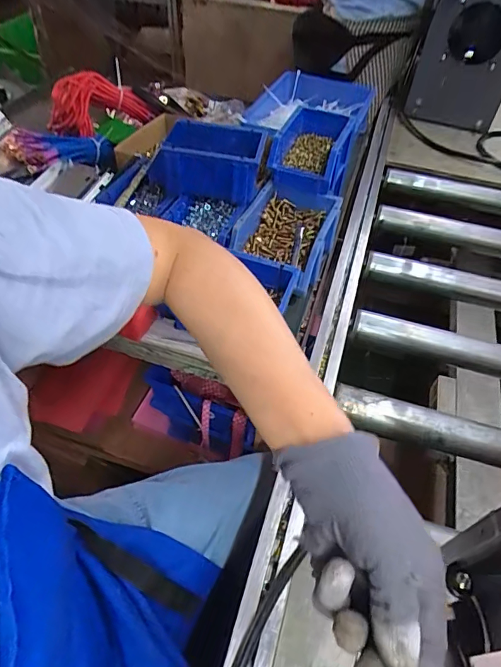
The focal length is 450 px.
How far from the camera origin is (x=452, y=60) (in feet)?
3.220

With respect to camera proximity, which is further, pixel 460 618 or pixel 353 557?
pixel 460 618

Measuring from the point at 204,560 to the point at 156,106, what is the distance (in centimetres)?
77.9

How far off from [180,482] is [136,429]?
0.334 metres

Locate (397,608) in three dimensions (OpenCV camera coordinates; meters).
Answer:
(0.078, 0.146, 0.241)

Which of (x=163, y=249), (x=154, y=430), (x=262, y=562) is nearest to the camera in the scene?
(x=163, y=249)

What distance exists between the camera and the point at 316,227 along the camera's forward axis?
27.24 inches

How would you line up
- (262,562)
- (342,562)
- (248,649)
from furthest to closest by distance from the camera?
(262,562)
(248,649)
(342,562)

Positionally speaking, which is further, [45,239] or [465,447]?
[465,447]

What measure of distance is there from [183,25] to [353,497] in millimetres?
1965

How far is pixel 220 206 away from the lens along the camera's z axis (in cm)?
68.8

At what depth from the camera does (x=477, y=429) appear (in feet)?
1.871

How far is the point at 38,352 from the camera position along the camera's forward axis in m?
0.281

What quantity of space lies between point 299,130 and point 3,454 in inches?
27.46

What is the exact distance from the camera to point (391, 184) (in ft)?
3.181

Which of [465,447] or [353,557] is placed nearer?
[353,557]

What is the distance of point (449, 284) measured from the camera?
0.761m

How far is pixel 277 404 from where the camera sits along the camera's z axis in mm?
305

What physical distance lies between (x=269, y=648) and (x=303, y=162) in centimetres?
66.5

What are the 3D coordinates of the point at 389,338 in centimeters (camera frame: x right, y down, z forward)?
(21.0, 0.8, 68.9)

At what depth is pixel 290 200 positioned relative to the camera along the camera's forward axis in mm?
716

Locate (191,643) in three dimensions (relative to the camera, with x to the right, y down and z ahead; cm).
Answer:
(-6.4, 33.5, 49.0)

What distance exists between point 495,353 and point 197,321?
50.0cm
